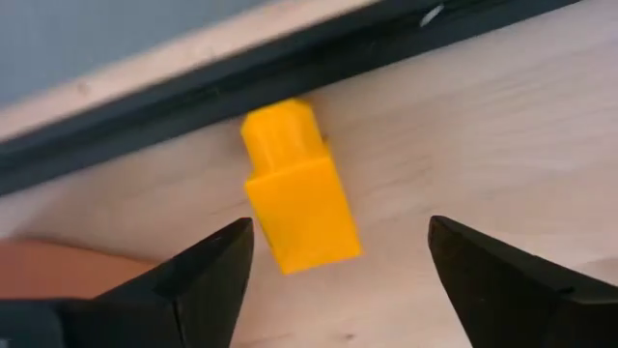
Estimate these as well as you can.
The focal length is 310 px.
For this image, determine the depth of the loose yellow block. Approx. 10.4 centimetres.
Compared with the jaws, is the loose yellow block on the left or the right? Left.
